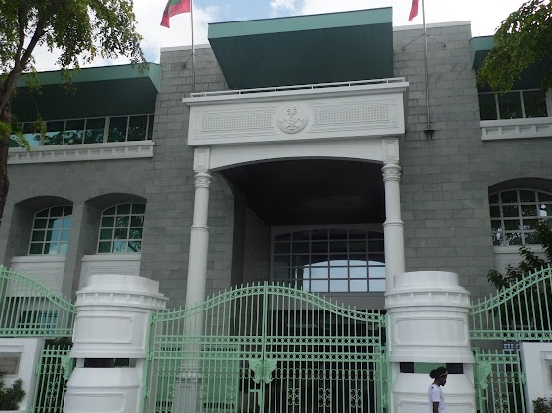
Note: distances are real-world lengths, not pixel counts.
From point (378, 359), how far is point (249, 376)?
83.9 inches

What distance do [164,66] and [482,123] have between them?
9.62 metres

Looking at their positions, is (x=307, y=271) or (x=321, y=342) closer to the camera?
(x=321, y=342)

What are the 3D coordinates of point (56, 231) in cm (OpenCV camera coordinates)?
(-706, 81, 1786)

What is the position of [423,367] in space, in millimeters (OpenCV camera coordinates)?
(2271, 2477, 8361)

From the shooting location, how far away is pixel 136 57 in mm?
14814

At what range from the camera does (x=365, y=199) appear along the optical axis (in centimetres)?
1643

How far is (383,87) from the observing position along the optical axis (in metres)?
12.1

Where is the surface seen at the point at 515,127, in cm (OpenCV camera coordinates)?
(645, -213, 1448)

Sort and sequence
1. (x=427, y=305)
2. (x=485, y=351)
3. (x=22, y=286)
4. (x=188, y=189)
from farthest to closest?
(x=188, y=189), (x=485, y=351), (x=22, y=286), (x=427, y=305)

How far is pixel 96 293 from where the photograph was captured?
31.0ft

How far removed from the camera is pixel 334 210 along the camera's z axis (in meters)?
17.5

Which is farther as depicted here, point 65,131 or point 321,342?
point 65,131

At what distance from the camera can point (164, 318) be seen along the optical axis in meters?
9.92

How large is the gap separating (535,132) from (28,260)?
15295 millimetres

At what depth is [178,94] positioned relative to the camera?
1678 centimetres

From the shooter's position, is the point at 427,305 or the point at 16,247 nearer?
the point at 427,305

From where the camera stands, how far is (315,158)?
12.9m

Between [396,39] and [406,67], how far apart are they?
99 cm

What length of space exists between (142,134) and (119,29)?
14.2 feet

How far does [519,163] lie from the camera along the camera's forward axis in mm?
14261

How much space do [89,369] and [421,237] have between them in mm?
8688

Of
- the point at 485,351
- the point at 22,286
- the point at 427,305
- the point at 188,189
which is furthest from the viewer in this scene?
the point at 188,189
